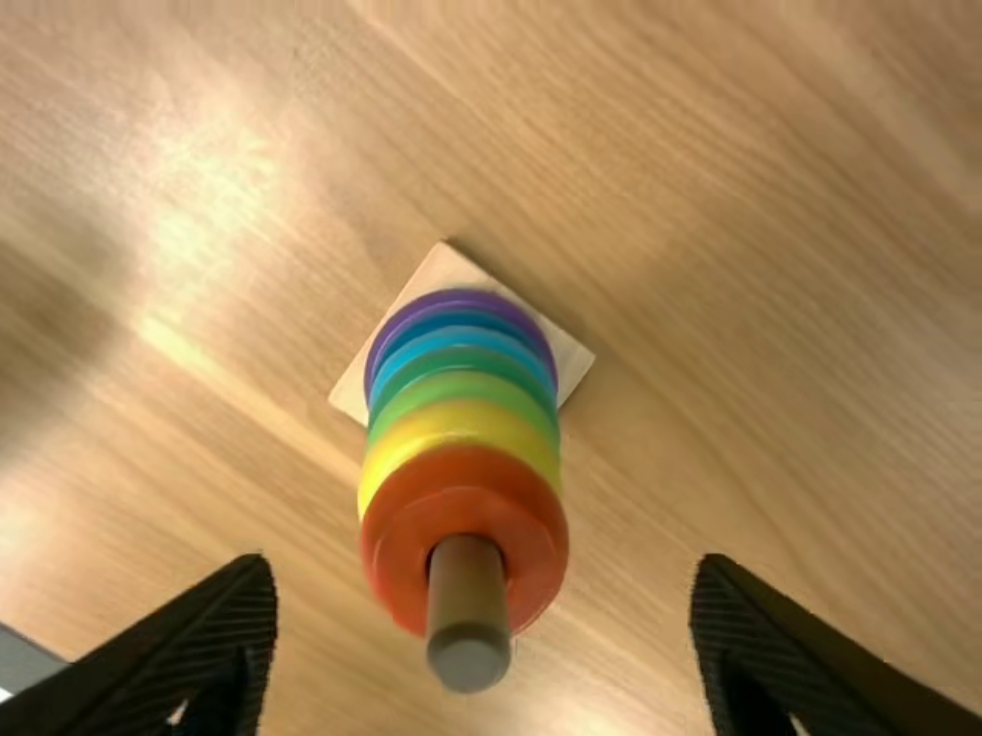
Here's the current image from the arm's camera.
Prompt: Depth of the peg seen at x=465, y=591 from the viewer, in cm?
Response: 10.3 cm

Prompt: need width of the peg seen at x=465, y=591
Use cm.
Response: 1.3 cm

